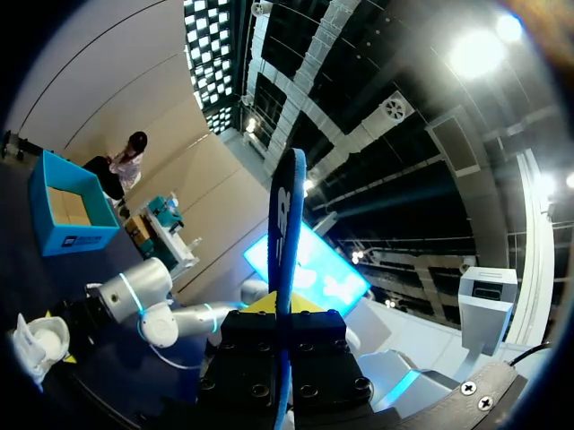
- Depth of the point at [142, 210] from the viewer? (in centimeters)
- Approximately 154.8 cm.
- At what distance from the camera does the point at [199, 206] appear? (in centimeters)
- Depth: 221.3 cm.
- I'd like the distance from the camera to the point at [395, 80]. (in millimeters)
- 2492 mm.
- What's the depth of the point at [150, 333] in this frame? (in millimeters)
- Roughly 285 mm from the viewpoint.
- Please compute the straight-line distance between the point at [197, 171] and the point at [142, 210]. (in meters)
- ~1.001 m
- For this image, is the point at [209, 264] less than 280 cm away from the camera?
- yes
